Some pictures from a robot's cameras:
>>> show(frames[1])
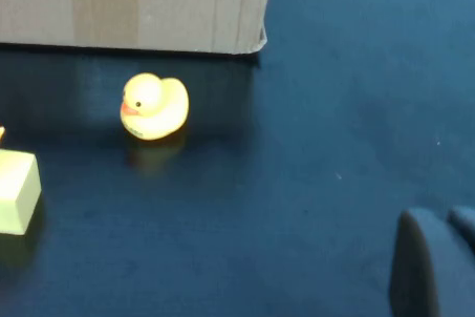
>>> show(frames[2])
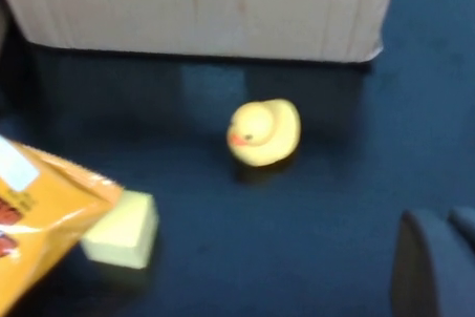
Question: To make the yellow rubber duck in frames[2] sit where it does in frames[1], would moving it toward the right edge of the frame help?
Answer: no

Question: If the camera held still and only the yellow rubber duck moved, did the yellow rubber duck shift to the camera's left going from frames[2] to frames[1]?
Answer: yes

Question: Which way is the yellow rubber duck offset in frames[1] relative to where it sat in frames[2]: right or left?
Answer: left

